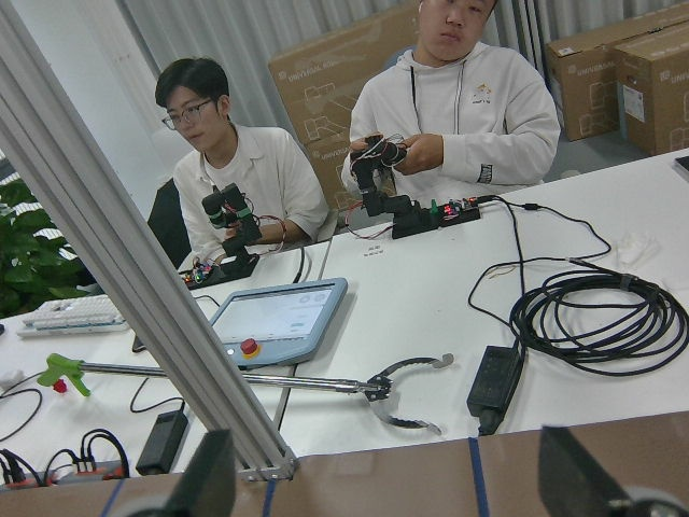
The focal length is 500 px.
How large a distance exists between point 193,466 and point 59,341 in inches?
52.99

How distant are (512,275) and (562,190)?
292 millimetres

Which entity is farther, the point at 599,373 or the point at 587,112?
the point at 587,112

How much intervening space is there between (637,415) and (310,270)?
710mm

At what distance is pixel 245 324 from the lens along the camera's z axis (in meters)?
0.981

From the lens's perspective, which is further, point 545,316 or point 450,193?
point 450,193

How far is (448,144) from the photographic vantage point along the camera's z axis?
4.032 ft

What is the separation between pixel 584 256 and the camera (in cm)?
85.0

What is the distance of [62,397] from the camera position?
1.051 meters

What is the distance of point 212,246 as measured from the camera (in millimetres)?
1544

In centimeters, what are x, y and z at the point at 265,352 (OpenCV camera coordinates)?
(-14.3, 16.6, 88.3)

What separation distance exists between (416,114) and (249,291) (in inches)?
25.46

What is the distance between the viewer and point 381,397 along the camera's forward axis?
2.388ft

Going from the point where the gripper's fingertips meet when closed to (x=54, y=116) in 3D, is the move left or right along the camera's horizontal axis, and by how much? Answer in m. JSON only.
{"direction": "left", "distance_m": 0.231}

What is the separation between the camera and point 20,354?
50.69 inches

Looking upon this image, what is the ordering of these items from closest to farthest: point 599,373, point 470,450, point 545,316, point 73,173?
point 73,173 < point 470,450 < point 599,373 < point 545,316

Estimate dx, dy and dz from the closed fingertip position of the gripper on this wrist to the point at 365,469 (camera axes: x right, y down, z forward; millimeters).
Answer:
(9, 179, 402)

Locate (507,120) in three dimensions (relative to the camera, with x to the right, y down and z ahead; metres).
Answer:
(0.413, -0.356, 1.287)

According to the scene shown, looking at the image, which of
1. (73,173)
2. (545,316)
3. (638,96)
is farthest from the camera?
(638,96)

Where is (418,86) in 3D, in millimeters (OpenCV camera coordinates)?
(188, -452, 1318)

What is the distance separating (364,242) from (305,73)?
6.089ft

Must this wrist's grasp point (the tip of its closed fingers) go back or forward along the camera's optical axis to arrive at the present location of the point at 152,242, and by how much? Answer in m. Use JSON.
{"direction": "forward", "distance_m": 0.282}

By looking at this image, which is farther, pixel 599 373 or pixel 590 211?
pixel 590 211

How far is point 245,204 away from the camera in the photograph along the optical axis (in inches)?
46.80

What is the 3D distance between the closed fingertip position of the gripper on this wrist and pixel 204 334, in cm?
36.1

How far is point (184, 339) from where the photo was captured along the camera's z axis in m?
0.483

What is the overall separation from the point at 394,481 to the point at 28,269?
269.2 cm
